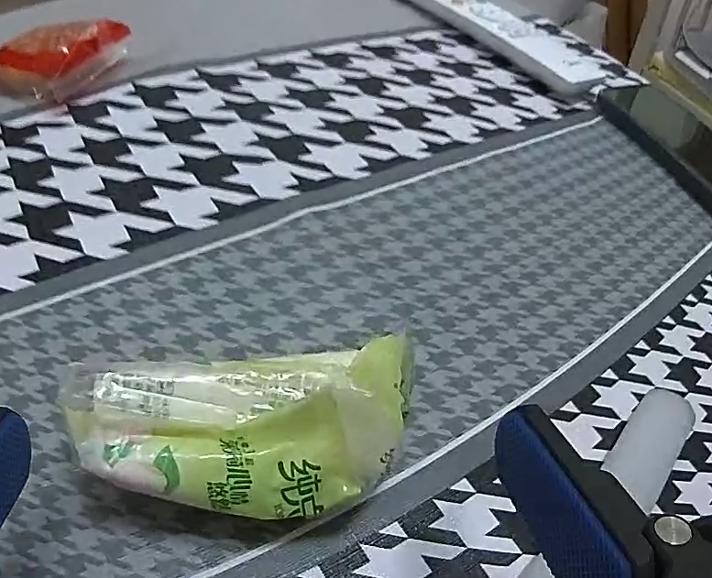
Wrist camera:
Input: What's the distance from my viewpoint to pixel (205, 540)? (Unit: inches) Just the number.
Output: 5.2
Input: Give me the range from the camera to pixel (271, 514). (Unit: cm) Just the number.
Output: 12.3
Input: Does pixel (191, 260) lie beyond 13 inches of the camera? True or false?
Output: False.
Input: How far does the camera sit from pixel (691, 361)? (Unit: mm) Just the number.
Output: 198
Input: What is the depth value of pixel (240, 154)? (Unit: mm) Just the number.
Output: 236
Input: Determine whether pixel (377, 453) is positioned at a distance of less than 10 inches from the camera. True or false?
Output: True.
